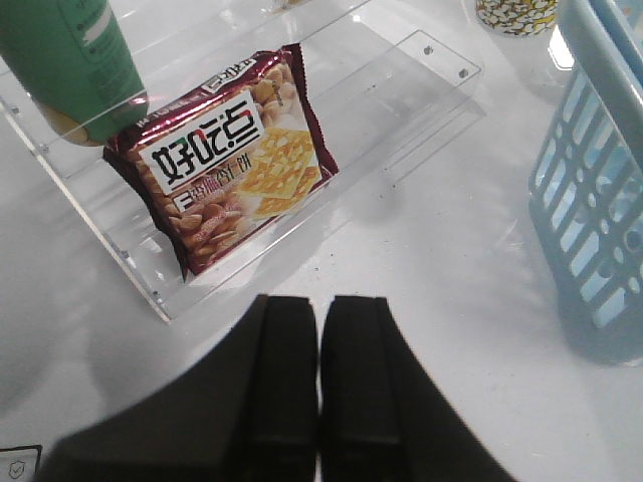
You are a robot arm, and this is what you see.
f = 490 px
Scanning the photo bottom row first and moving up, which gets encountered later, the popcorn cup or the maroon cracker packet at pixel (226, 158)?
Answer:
The popcorn cup.
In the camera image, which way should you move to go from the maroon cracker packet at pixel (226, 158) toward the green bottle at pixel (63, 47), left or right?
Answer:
Left.
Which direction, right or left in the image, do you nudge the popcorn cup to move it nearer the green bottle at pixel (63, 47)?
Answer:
Left.
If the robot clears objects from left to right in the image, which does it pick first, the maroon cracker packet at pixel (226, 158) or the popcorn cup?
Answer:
The maroon cracker packet.
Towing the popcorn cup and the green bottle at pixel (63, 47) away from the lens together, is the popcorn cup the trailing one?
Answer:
No.
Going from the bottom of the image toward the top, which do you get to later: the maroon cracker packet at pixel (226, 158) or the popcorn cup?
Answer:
The popcorn cup.
